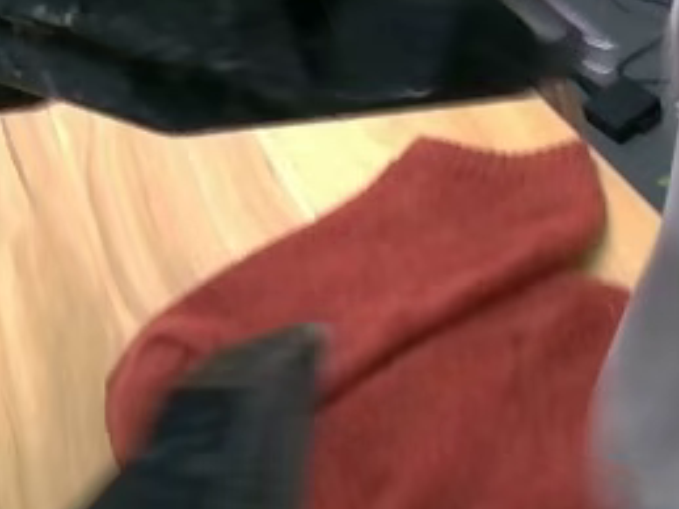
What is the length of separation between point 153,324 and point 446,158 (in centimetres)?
12.7

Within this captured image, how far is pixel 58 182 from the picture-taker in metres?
0.485

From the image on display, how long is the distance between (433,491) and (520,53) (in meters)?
0.243

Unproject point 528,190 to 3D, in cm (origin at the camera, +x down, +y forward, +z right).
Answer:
(-2.3, 37.1, 6.9)

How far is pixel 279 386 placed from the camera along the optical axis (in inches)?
3.34

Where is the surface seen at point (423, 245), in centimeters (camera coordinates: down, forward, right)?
(-0.3, 37.5, 3.1)

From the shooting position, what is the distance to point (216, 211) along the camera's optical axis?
445mm

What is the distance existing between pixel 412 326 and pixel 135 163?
0.186m

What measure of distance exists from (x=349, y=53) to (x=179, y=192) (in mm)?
379

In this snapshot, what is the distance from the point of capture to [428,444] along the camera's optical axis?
0.323 m

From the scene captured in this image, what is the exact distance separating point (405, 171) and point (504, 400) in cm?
12.1

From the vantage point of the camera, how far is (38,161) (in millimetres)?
502

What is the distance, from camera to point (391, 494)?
31.6 centimetres

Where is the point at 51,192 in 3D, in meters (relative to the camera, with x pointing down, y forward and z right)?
(-0.027, 0.482, -0.128)

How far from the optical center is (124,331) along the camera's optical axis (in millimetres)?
406

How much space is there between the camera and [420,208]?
390mm

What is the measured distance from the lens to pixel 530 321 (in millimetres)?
338
